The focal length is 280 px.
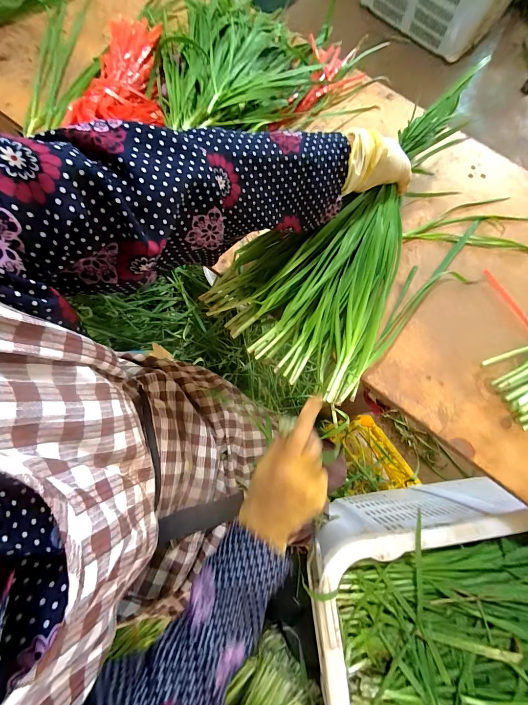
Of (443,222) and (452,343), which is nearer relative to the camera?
(452,343)

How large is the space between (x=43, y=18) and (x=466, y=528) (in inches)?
42.22

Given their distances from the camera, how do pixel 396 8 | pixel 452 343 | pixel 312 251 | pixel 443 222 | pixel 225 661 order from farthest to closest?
pixel 396 8 → pixel 443 222 → pixel 452 343 → pixel 312 251 → pixel 225 661

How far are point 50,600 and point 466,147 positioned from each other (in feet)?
2.438

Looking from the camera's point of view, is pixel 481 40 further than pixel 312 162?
Yes

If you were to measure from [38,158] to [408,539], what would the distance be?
547 mm

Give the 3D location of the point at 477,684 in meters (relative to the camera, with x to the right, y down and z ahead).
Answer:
(0.274, 0.427, 0.364)

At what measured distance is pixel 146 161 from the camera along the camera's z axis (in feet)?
0.617

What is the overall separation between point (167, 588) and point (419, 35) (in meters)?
2.336

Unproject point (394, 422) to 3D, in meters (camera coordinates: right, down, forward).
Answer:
(0.451, 0.242, 0.978)

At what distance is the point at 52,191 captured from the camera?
149 mm

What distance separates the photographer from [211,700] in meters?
0.236

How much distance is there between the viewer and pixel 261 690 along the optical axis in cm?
64.8

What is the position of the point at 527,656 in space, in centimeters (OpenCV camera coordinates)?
(33.9, 39.1, 36.4)

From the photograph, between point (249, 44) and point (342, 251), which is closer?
point (342, 251)

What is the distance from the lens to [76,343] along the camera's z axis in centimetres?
18.7

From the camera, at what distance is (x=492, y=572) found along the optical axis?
0.404 metres

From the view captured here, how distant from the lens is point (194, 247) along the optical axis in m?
0.258

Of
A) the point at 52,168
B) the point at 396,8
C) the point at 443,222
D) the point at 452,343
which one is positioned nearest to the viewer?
the point at 52,168

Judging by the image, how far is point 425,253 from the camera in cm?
42.8

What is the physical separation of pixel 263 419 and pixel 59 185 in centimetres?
41.0

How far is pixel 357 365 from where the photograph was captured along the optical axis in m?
0.352

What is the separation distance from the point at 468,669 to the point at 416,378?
1.260 ft
